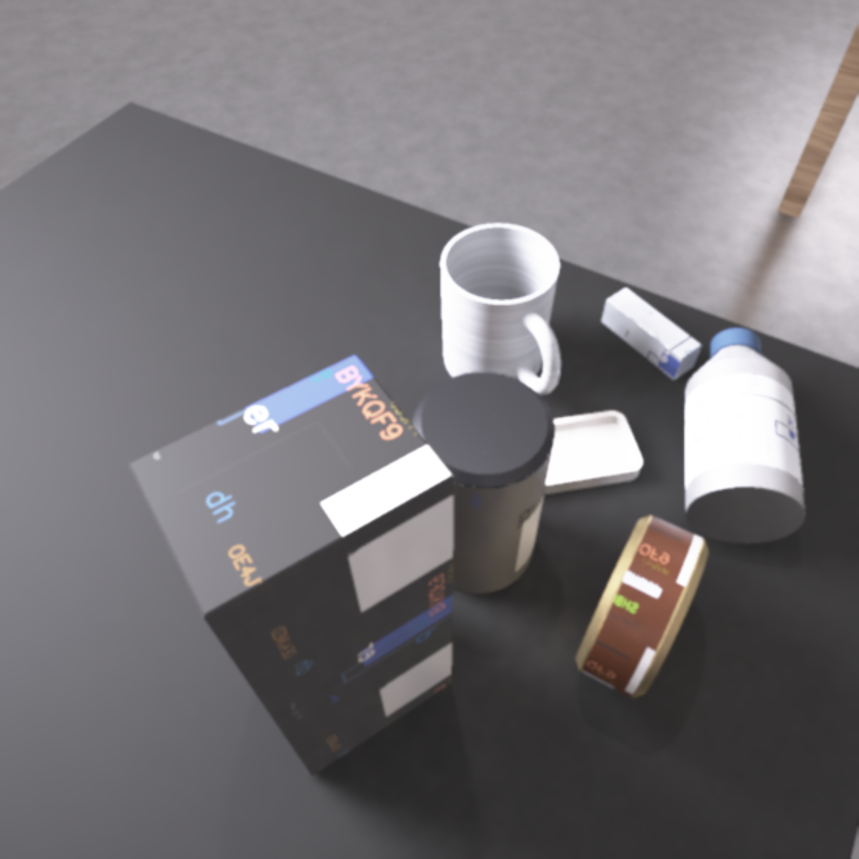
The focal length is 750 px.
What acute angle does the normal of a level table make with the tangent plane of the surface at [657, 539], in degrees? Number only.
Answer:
70
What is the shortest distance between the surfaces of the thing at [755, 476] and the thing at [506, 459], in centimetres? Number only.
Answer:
8
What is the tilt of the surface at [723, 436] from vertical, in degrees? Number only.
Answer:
55
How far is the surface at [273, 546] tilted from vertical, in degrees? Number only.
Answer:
90
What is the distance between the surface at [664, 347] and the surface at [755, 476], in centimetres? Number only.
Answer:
13
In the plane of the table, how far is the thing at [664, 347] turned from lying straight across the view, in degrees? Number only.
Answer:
53
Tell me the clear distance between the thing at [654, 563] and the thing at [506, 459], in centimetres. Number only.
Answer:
5
